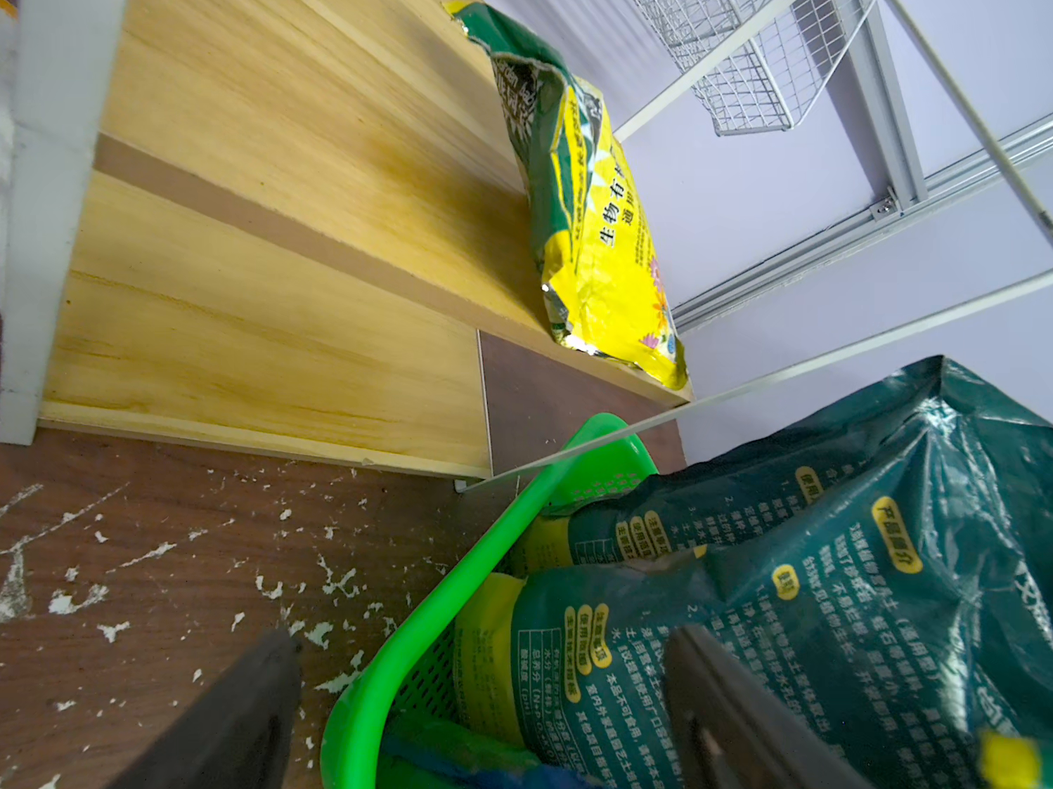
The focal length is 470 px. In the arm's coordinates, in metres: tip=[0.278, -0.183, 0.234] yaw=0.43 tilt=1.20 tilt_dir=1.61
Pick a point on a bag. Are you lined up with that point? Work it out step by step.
Bag: pixel (593, 253)
Going straight down, the gripper lands at: (158, 683)
Offset right in the picture: about 0.050 m
Offset up in the picture: about 0.131 m
Picture right, in the arm's axes = (cos(yaw), sin(yaw)) = (cos(0.43), sin(0.43)) = (0.909, 0.417)
Picture up, in the arm's axes = (-sin(yaw), cos(yaw)) = (-0.417, 0.909)
Move = offset right * picture right + offset up * picture up = 0.050 * (0.909, 0.417) + 0.131 * (-0.417, 0.909) = (-0.009, 0.140) m
New position = tip + move = (0.278, -0.183) + (-0.009, 0.140) = (0.269, -0.043) m
Length of the move = sqrt((-0.009)^2 + 0.140^2) = 0.140 m
Lined up (within 0.02 m)? 0.140 >= 0.02, so no
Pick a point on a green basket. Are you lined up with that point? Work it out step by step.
Green basket: pixel (382, 692)
Going straight down, the gripper lands at: (158, 683)
Offset right in the picture: about 0.063 m
Offset up in the picture: about -0.005 m
Picture right, in the arm's axes = (cos(yaw), sin(yaw)) = (cos(0.43), sin(0.43)) = (0.909, 0.417)
Picture up, in the arm's axes = (-sin(yaw), cos(yaw)) = (-0.417, 0.909)
Move = offset right * picture right + offset up * picture up = 0.063 * (0.909, 0.417) + (-0.005) * (-0.417, 0.909) = (0.059, 0.022) m
New position = tip + move = (0.278, -0.183) + (0.059, 0.022) = (0.337, -0.161) m
Length of the move = sqrt(0.059^2 + 0.022^2) = 0.063 m
Lined up (within 0.02 m)? 0.063 >= 0.02, so no
